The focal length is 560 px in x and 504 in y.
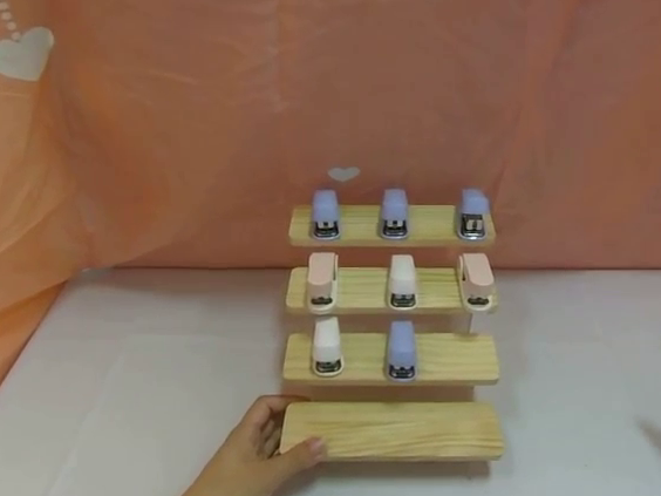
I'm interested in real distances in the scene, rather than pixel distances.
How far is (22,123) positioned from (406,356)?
1.318 feet

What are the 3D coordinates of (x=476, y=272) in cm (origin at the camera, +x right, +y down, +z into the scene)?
(13.3, 2.5, 50.0)

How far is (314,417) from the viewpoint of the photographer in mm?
539

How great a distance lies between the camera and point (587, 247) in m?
0.673

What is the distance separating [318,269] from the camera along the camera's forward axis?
1.695 feet

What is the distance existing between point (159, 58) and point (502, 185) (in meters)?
0.354

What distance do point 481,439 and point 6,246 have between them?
0.480 m

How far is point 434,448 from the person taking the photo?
513mm

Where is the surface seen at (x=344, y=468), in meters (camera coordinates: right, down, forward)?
(0.015, 0.225, 0.541)

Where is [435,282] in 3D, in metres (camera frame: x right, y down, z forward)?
(0.103, 0.038, 0.545)

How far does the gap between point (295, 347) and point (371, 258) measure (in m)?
0.122

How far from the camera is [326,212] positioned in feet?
1.734

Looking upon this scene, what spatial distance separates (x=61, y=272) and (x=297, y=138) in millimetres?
369

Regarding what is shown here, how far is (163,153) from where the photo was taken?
538mm

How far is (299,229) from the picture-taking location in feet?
1.789

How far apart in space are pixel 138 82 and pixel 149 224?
196mm

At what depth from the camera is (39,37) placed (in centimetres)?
47.1

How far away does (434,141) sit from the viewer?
1.685 ft
